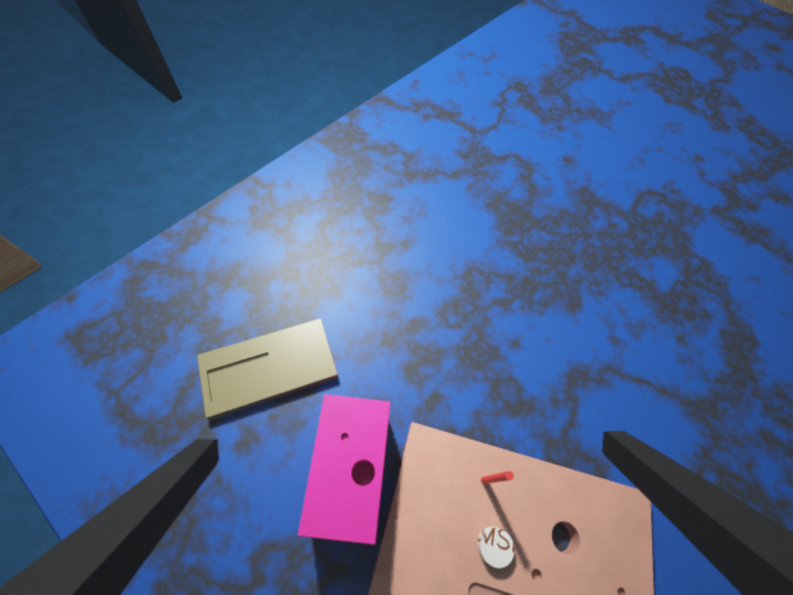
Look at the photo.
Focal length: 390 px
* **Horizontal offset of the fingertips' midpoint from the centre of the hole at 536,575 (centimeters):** 12.8 cm
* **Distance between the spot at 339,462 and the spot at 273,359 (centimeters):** 12.6 cm
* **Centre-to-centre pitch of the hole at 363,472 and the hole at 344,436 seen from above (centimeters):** 2.8 cm
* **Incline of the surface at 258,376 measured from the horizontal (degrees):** 0°
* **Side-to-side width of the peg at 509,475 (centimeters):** 0.6 cm
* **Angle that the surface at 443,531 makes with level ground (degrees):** 0°
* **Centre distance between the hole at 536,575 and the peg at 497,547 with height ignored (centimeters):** 3.5 cm
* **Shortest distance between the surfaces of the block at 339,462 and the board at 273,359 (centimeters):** 2.7 cm
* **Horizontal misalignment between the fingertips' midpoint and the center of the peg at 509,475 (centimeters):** 7.9 cm
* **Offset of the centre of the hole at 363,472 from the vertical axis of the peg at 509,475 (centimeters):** 9.7 cm
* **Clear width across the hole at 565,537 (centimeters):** 2.2 cm
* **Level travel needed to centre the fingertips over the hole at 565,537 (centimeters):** 14.4 cm
